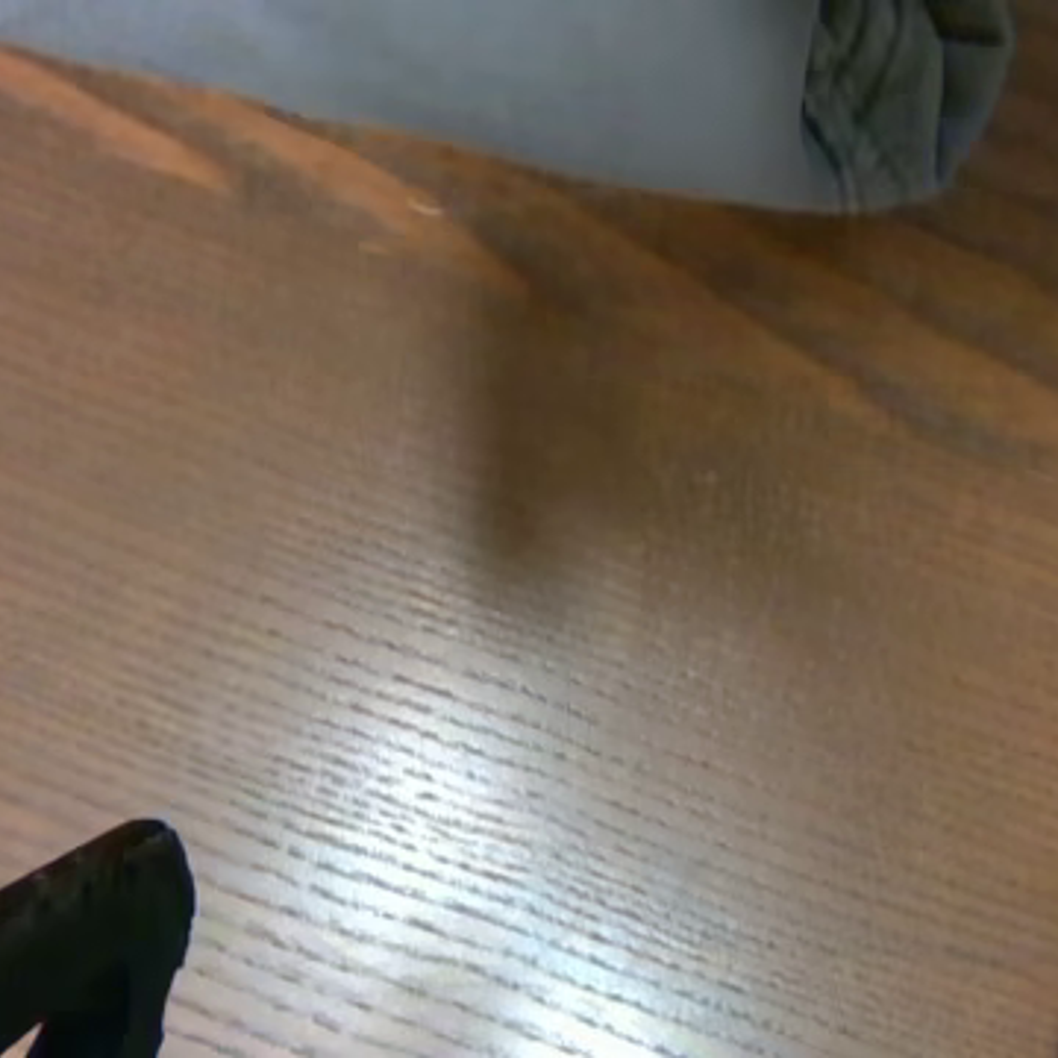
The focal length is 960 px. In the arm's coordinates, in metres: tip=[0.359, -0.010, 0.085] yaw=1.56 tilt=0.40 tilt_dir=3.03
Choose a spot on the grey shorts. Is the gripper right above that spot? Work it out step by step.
Grey shorts: pixel (789, 104)
Where the gripper would land: (623, 673)
Error right in the image ≈ 0.023 m
Error up in the image ≈ 0.094 m
Image right, in the arm's axes = (cos(yaw), sin(yaw)) = (cos(1.56), sin(1.56)) = (0.011, 1.000)
Image up, in the arm's axes = (-sin(yaw), cos(yaw)) = (-1.000, 0.011)
Move = error right · image right + error up · image up = 0.023 · (0.011, 1.000) + 0.094 · (-1.000, 0.011) = (-0.094, 0.024) m
New position = tip + move = (0.359, -0.010) + (-0.094, 0.024) = (0.265, 0.014) m
Distance to move = √((-0.094)² + 0.024²) = 0.097 m
Lined up (within 0.02 m)? 0.097 ≥ 0.02, so no
